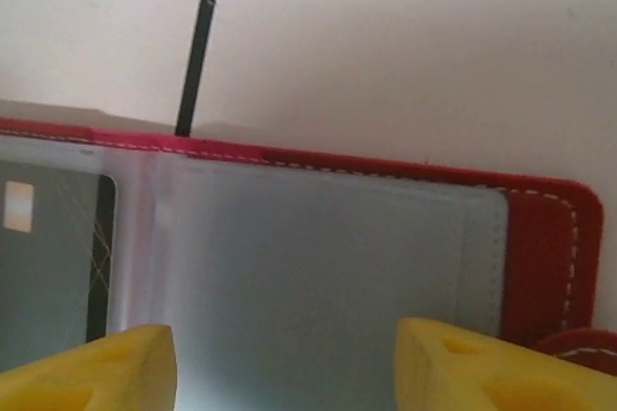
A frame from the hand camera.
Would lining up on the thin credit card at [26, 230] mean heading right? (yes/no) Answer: no
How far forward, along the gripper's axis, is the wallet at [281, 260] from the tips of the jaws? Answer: 20 millimetres
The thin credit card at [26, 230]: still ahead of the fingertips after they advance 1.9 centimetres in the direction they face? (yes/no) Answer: yes
